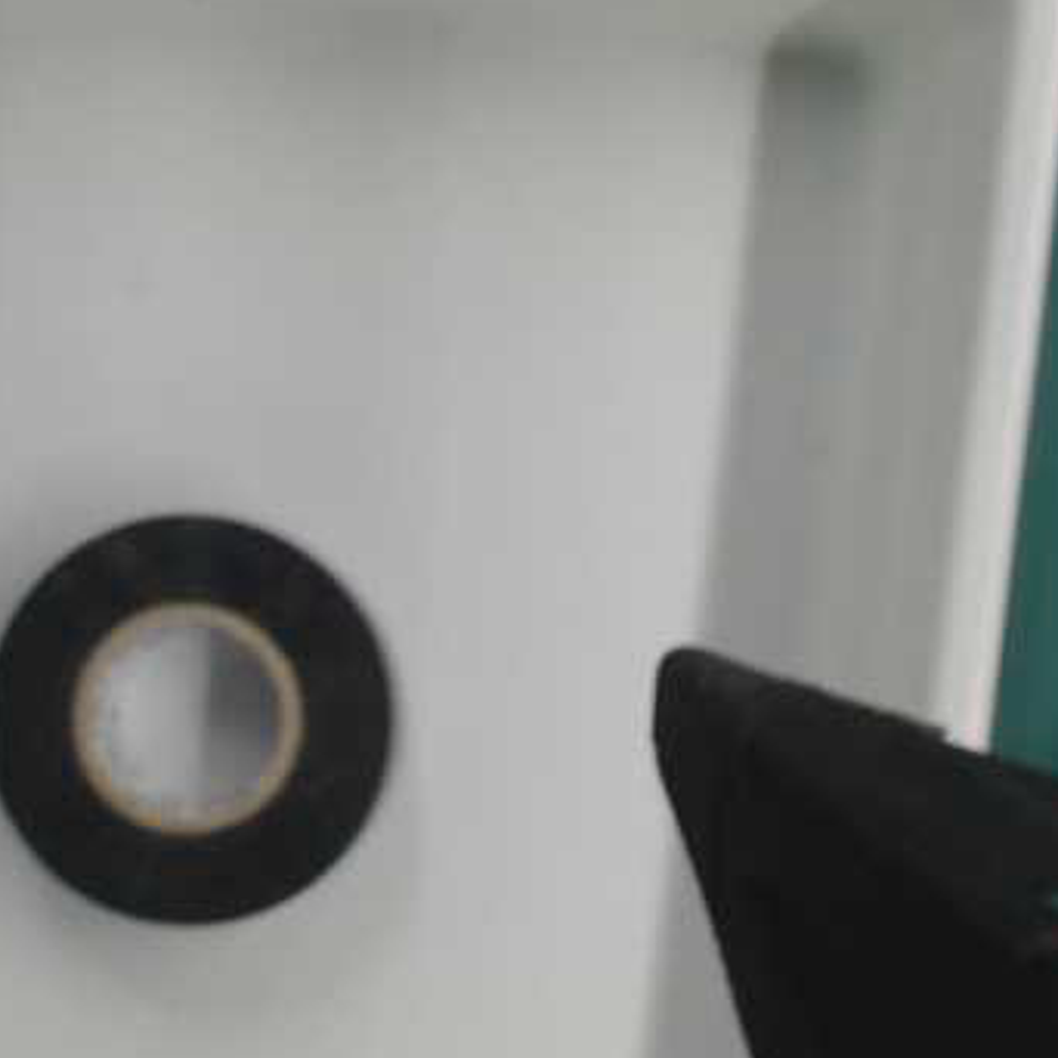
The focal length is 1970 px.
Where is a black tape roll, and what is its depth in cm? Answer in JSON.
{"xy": [190, 564], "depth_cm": 31.5}
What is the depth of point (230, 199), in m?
0.339
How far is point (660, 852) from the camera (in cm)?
32.7
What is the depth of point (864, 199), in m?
0.324
